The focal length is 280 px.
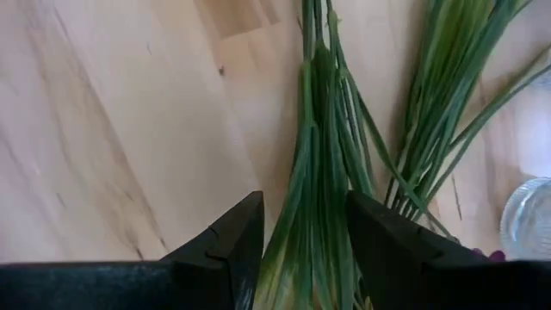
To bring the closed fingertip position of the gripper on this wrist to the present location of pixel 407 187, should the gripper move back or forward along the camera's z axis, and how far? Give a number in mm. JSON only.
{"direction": "forward", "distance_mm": 25}

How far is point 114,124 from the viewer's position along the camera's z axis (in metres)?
0.108

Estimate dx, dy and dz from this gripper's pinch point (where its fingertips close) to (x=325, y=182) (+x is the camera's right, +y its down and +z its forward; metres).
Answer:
(0.009, -0.008, 0.008)

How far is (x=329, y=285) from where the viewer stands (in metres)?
0.117

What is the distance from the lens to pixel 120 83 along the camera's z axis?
107 millimetres

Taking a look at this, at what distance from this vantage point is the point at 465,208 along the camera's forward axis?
0.161m

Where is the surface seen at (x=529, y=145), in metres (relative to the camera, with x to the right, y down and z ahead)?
(0.153, -0.007, 0.168)

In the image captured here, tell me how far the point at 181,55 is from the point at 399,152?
10.8cm

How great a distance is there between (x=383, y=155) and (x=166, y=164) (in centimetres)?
9.8

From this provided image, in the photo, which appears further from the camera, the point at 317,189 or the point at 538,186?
the point at 538,186

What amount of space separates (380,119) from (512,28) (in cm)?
9.9

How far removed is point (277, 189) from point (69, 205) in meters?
0.083

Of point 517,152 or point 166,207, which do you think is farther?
point 517,152

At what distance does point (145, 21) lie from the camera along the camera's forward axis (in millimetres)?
107

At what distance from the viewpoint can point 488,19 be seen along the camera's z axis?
132mm

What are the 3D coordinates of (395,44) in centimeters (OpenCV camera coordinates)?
(5.7, -5.5, 13.5)

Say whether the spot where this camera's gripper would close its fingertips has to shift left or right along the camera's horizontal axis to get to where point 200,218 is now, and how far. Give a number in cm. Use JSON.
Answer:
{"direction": "left", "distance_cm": 4.5}

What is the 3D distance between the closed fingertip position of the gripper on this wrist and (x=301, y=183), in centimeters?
1.0

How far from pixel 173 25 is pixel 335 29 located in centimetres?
6.7

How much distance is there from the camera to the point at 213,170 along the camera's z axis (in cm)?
12.0

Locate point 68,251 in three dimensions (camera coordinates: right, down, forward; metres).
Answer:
(-0.083, 0.037, 0.109)

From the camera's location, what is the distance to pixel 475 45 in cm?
13.0

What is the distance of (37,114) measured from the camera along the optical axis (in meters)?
0.101

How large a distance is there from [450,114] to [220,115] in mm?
107
